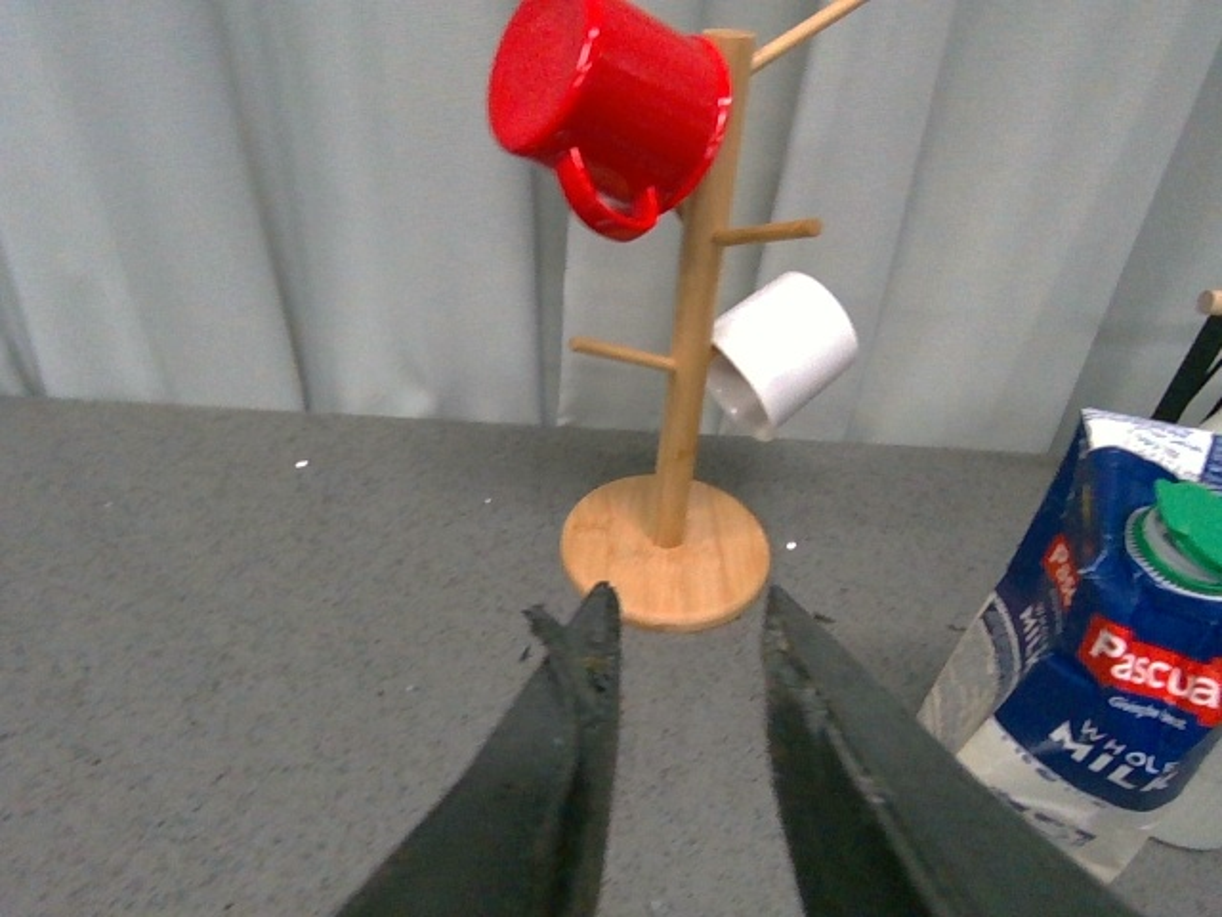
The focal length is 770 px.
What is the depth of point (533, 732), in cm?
7.2
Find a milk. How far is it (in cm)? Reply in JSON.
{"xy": [1108, 669], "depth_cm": 22.1}
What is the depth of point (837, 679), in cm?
7.8
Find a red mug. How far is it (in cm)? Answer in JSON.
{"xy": [608, 100], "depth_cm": 26.7}
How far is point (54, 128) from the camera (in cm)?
47.1
